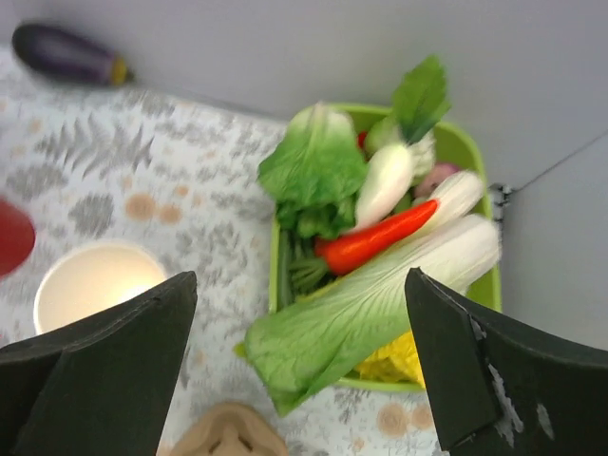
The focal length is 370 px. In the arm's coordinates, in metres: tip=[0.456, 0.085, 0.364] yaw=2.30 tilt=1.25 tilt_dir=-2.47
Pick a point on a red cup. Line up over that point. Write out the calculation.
Red cup: at (17, 235)
Going straight down, the gripper lands at: (269, 336)
Offset right in the picture ≈ -0.295 m
Offset up in the picture ≈ 0.119 m
Picture right, in the arm's axes = (cos(yaw), sin(yaw)) = (cos(2.30), sin(2.30)) = (-0.666, 0.746)
Picture up, in the arm's axes = (-sin(yaw), cos(yaw)) = (-0.746, -0.666)
Move = offset right * picture right + offset up * picture up = -0.295 * (-0.666, 0.746) + 0.119 * (-0.746, -0.666) = (0.108, -0.299) m
New position = tip + move = (0.456, 0.085) + (0.108, -0.299) = (0.564, -0.214) m
Length of the move = sqrt(0.108^2 + (-0.299)^2) = 0.318 m
Lined up to begin with (within 0.02 m)? 0.318 >= 0.02, so no
